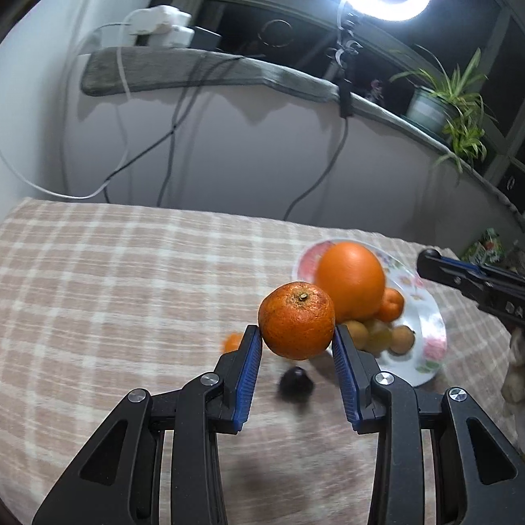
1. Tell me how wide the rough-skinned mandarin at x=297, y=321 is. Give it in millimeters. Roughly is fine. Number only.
37
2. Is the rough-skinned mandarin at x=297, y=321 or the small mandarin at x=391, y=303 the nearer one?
rough-skinned mandarin
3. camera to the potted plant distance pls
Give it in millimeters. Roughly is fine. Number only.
404
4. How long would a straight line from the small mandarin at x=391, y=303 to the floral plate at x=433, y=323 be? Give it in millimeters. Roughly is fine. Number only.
68
